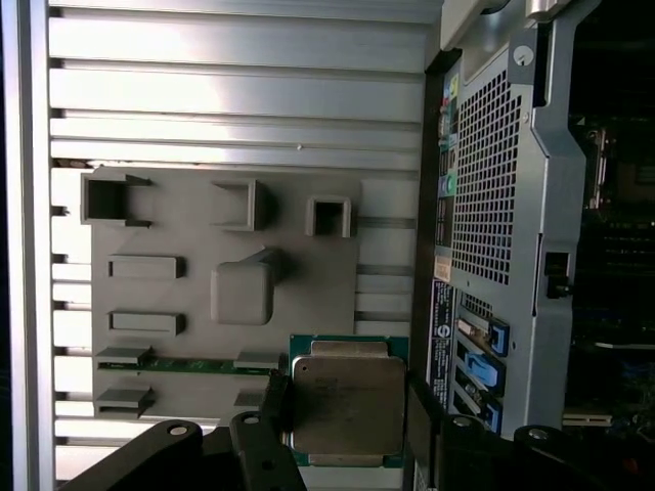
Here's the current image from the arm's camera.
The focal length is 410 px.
| nearer the camera, the cpu seen at (348,404) or the pedestal seen at (243,292) | the cpu |
| the point at (365,436) distance to camera | 0.152 metres |
| the point at (635,190) range from camera | 0.318 metres |
| direct distance the cpu seen at (348,404)–the pedestal seen at (243,292) | 0.075 metres |
